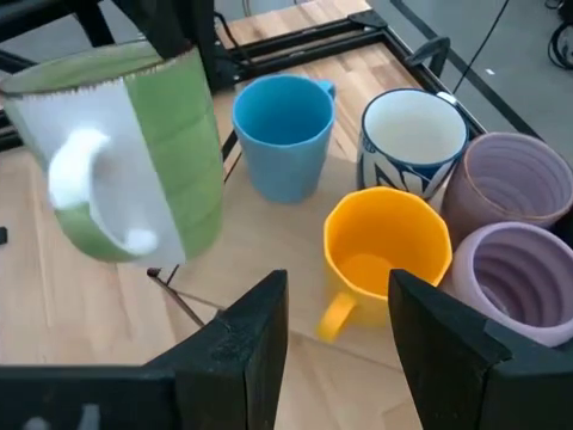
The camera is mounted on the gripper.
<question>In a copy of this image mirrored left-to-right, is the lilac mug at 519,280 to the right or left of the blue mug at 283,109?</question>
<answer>Left.</answer>
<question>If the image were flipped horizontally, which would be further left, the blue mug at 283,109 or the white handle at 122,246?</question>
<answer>The blue mug.</answer>
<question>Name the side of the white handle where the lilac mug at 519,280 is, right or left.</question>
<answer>Right.</answer>
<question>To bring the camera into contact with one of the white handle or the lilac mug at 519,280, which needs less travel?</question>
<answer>The white handle.</answer>
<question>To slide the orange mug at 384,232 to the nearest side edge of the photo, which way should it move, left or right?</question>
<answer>Right.</answer>
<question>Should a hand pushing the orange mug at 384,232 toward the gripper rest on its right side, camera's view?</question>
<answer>Yes.</answer>
